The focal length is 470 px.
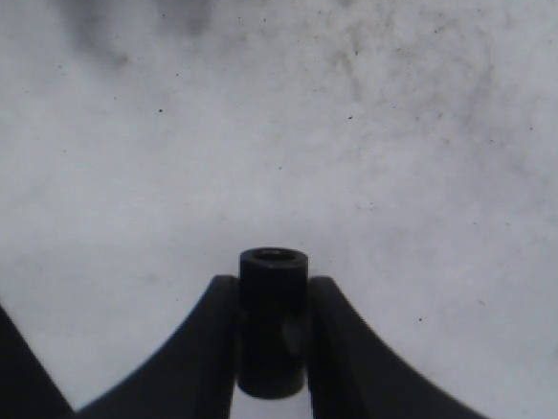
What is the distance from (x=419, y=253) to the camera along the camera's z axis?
0.284 metres

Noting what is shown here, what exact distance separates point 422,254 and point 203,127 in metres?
0.150

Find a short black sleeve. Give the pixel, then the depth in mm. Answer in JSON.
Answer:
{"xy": [273, 327], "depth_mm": 109}

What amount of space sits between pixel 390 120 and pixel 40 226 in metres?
0.205

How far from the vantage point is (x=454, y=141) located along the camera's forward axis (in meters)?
0.287

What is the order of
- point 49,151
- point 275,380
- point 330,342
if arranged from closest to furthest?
point 330,342 < point 275,380 < point 49,151

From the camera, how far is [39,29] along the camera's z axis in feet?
0.810

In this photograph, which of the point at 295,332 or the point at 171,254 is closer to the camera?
the point at 295,332

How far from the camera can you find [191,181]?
0.859ft

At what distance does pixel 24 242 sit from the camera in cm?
24.8

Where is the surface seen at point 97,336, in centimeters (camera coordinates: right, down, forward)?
(-9.7, 6.7, 25.5)

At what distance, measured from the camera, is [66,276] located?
0.252 m

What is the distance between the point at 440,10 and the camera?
0.932 ft

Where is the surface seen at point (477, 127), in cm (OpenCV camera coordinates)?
(12.2, -5.1, 28.9)

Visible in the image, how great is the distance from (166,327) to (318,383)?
0.176m

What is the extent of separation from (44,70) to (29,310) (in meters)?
0.126

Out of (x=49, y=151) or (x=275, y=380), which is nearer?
(x=275, y=380)

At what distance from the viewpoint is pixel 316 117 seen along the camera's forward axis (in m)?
0.273
